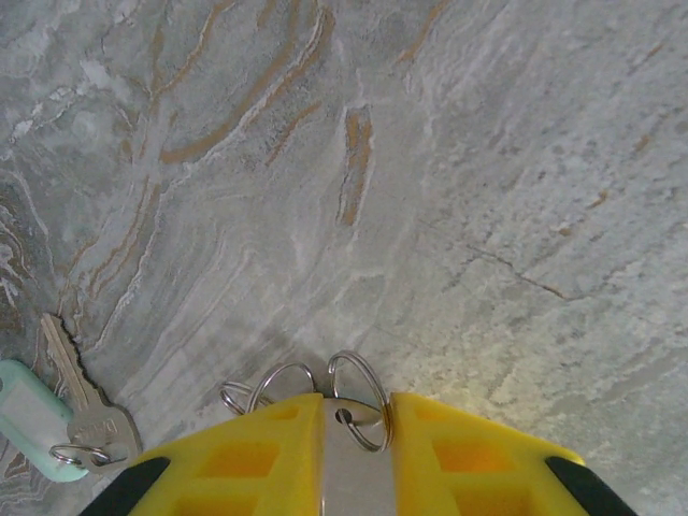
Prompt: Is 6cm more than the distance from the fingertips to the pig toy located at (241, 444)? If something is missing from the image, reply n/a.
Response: n/a

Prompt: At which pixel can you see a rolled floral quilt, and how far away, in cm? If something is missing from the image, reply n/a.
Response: n/a

